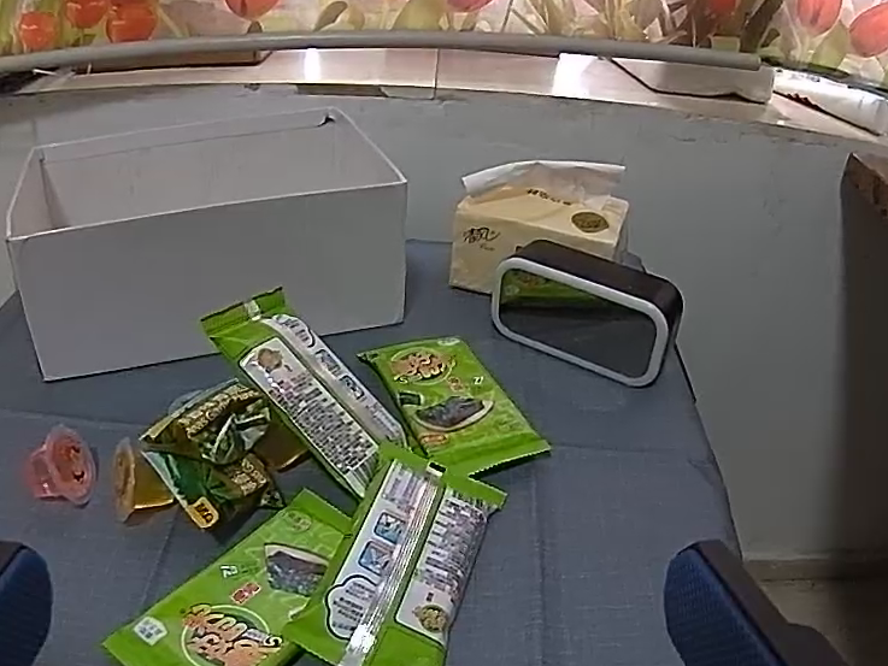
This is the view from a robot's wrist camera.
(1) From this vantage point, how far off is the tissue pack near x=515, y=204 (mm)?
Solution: 582
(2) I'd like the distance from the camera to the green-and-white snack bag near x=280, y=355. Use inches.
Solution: 17.1
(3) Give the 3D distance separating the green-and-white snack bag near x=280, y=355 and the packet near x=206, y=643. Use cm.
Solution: 17.4
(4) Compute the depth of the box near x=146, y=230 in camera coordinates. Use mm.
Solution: 483
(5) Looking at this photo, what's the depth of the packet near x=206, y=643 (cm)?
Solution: 32.9
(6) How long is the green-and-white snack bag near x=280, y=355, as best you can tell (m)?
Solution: 0.127
